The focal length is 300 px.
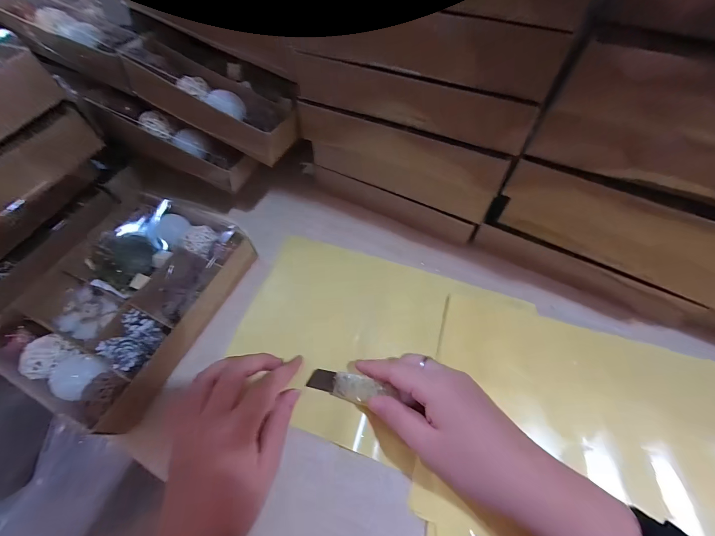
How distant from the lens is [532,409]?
268mm

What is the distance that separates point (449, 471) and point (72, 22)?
0.533 meters

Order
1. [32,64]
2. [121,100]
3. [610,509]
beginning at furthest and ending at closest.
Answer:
[121,100], [32,64], [610,509]

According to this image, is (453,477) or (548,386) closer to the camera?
(453,477)

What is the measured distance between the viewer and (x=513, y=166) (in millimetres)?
249

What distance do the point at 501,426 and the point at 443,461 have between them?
0.045 metres

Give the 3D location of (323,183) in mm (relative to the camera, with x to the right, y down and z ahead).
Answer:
(-44, -108, 390)

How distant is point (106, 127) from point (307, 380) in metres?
0.352

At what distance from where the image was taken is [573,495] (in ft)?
0.589

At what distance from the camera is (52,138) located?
300mm

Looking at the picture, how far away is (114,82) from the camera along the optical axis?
1.027 feet

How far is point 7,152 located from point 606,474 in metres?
0.568

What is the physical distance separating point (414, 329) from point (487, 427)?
12.0 centimetres

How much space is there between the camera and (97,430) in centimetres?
23.2

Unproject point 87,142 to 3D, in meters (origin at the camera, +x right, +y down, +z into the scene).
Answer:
(-0.286, -0.132, 0.322)

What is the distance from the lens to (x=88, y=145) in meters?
0.324

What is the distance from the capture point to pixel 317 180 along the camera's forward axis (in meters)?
0.395

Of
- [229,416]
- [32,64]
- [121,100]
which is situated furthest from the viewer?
[121,100]

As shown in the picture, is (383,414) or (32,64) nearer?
(383,414)

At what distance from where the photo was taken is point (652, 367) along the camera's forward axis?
28.6 centimetres

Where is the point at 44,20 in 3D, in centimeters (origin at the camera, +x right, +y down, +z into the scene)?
(-31.7, -25.2, 30.9)

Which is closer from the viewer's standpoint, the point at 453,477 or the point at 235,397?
the point at 453,477

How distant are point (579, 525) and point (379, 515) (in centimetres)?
13.4
